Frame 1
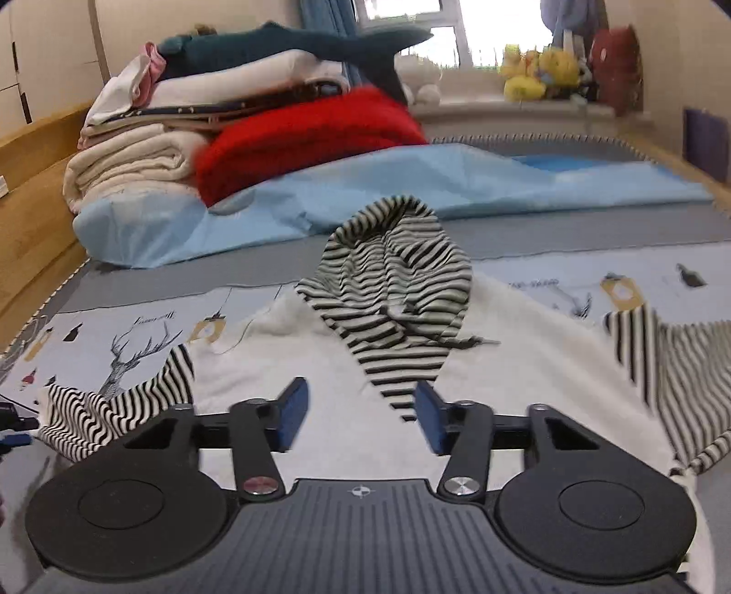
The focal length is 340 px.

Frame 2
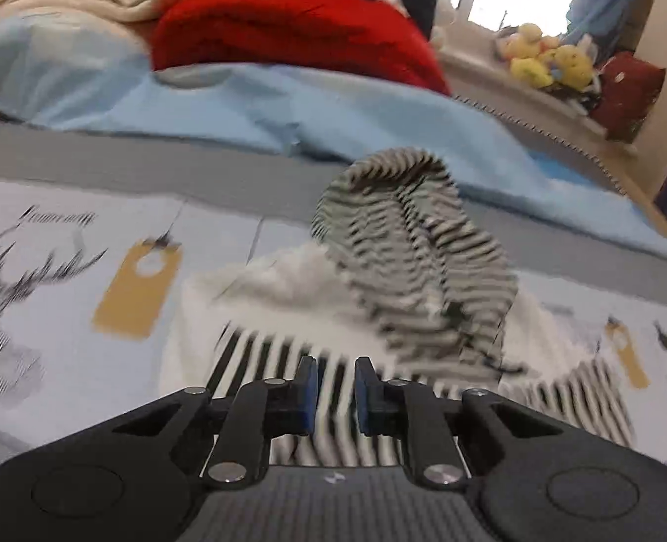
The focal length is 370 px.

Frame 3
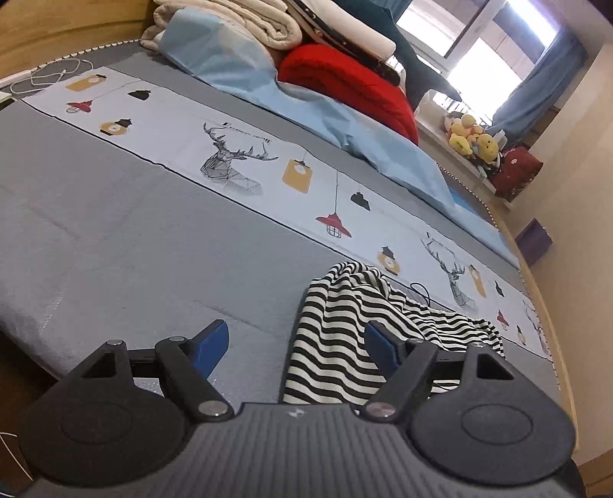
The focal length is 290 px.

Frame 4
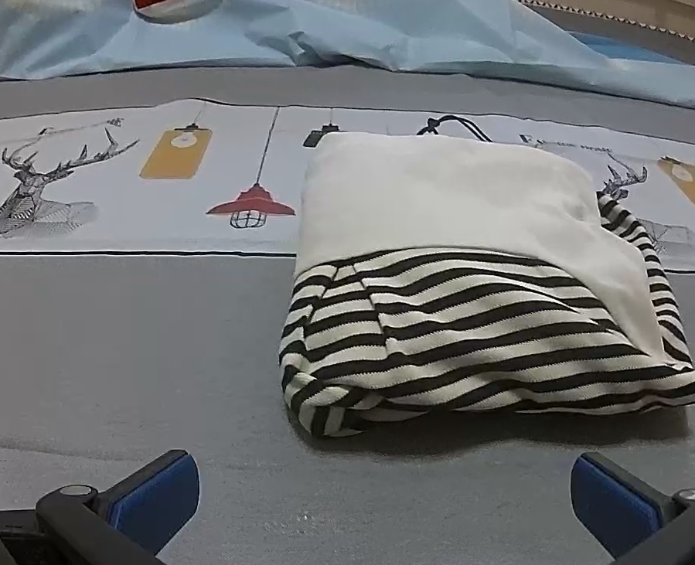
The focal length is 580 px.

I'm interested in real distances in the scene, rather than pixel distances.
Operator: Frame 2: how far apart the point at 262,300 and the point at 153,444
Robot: approximately 263 millimetres
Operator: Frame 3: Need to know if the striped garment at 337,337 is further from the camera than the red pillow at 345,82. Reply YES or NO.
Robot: NO
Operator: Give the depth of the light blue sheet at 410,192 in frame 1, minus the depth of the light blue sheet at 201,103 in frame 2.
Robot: 89 millimetres
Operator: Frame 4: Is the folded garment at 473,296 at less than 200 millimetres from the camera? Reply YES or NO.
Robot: NO
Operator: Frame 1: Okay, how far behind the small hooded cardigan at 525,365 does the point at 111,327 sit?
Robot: approximately 243 millimetres
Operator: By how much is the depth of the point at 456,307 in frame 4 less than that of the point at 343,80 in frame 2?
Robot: 216 millimetres
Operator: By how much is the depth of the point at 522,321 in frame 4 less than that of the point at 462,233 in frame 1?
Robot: 258 millimetres
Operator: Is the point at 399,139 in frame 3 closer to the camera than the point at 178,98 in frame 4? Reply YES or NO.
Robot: NO
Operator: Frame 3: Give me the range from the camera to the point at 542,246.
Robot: approximately 1265 millimetres
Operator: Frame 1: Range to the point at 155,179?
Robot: approximately 764 millimetres
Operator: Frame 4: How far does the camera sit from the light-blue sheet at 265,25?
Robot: approximately 846 millimetres
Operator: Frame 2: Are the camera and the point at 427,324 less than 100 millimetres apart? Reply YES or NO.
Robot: NO
